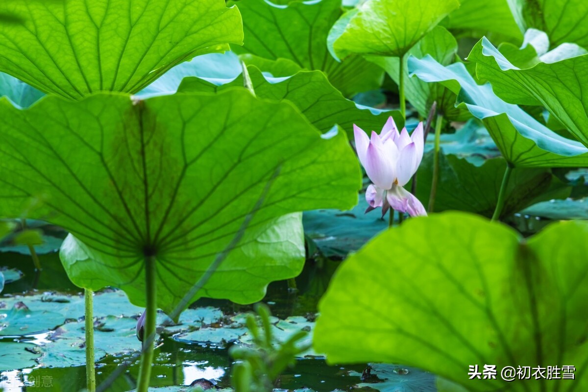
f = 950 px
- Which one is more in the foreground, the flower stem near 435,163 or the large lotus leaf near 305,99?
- the large lotus leaf
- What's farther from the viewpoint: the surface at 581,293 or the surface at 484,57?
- the surface at 484,57
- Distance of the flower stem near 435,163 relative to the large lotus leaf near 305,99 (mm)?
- 400 millimetres
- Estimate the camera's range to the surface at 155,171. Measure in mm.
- 999 millimetres
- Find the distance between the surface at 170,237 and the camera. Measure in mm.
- 1023 millimetres
